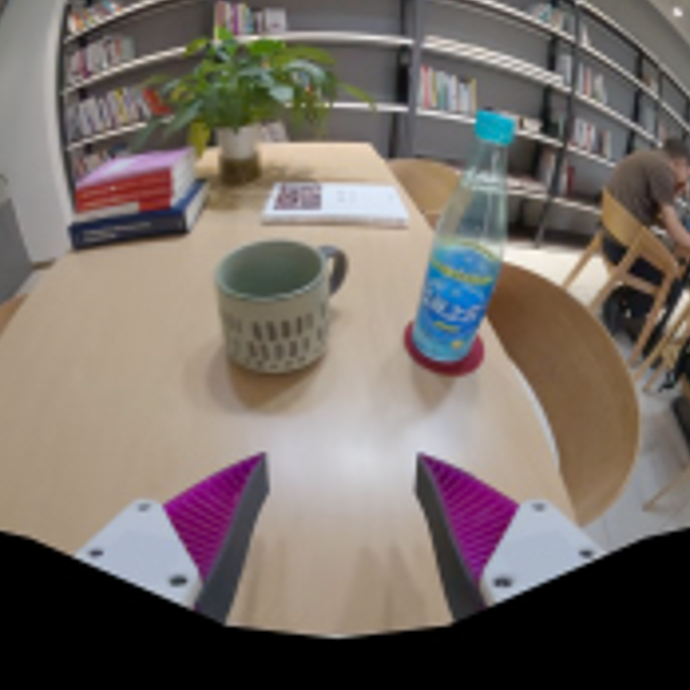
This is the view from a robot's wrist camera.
1. depth of the spot at x=251, y=315
254 mm
2. Which one is more distant from the lens: the spot at x=628, y=263 or the spot at x=545, y=247?
The spot at x=545, y=247
3. Measure the straight-line distance from the spot at x=545, y=247 to the spot at x=200, y=160.
2323 mm
4. For the spot at x=275, y=438 and the spot at x=200, y=160, which is farther from the camera?
The spot at x=200, y=160
5. Which is further into the scene, the spot at x=565, y=180 or the spot at x=148, y=339?
The spot at x=565, y=180
6. How far is the spot at x=628, y=263 from the spot at x=148, y=339?
1610 mm
